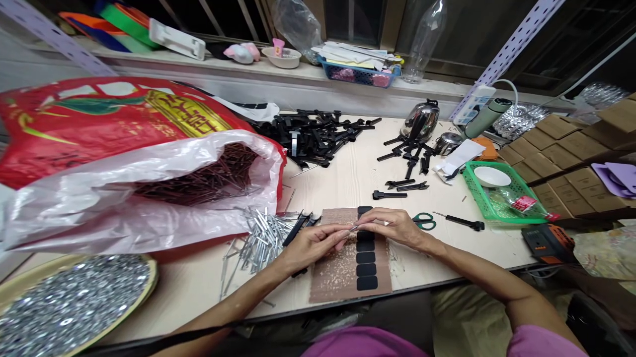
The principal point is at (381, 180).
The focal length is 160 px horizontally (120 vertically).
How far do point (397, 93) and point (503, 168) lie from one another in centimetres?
57.9

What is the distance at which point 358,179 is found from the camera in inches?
19.22

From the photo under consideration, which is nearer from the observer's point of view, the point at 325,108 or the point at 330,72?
the point at 330,72

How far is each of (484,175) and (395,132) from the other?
0.405 m

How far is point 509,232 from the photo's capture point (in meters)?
0.460

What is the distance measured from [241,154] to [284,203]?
0.211 metres

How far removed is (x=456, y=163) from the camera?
0.587 metres

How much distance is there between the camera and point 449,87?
0.711 m

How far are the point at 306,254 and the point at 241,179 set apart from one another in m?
0.348

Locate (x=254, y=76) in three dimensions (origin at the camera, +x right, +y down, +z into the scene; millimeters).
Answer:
(-428, -469, 542)

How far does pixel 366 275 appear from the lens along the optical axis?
12.44 inches

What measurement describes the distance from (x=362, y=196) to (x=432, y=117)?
0.452 metres

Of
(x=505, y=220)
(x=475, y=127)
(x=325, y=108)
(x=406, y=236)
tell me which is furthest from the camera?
(x=325, y=108)

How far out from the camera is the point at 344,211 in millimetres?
400

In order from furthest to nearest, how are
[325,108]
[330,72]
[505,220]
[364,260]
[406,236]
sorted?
[325,108] → [330,72] → [505,220] → [364,260] → [406,236]

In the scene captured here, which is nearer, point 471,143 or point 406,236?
point 406,236

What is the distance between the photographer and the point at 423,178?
53.2cm

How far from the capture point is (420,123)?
54.4 cm

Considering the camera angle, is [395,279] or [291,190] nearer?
[395,279]

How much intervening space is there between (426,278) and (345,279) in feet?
0.571

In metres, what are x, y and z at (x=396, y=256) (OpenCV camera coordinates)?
(0.034, 0.230, 0.364)

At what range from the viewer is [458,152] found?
1.927 feet

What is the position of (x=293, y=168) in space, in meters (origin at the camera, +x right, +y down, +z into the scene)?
(-0.263, -0.047, 0.479)
